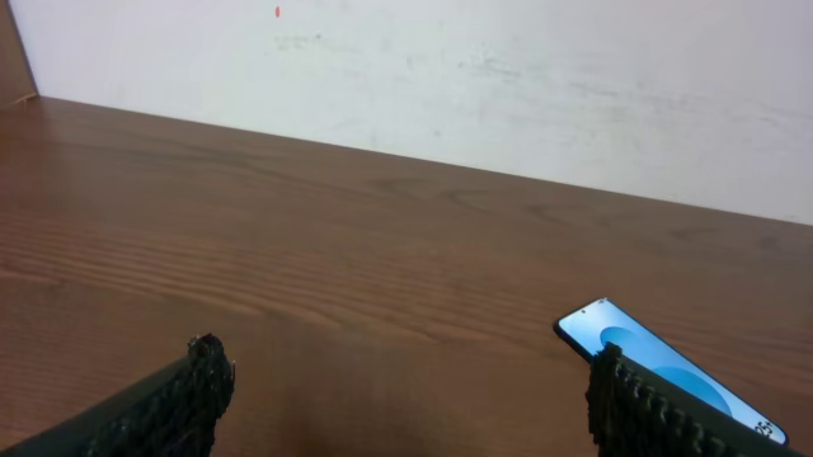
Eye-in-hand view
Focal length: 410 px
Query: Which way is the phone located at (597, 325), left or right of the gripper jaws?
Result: right
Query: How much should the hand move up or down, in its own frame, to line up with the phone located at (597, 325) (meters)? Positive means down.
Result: 0.160
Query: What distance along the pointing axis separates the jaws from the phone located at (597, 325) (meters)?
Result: 0.213
